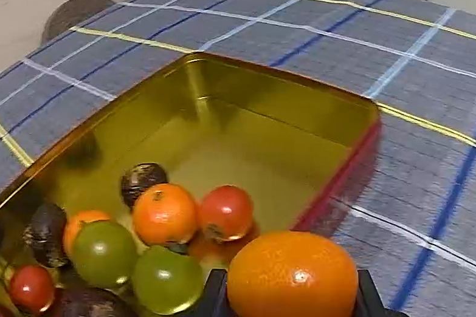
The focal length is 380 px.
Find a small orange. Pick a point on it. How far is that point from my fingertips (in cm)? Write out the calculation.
Where the fingertips would meet: pixel (291, 289), depth ≈ 12.9 cm
Small orange: pixel (292, 283), depth ≈ 9.7 cm
Forward = object depth - fingertip depth = 9.7 - 12.9 = -3.2 cm
Right of the fingertips ≈ 0.0 cm
Down from the fingertips ≈ -1.1 cm
Straight-line distance = √(forward² + right² + down²) = √((-3.2)² + 0.0² + (-1.1)²) = 3.4 cm
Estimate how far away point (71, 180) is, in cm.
24.2
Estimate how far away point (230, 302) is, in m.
0.11
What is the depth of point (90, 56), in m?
0.43
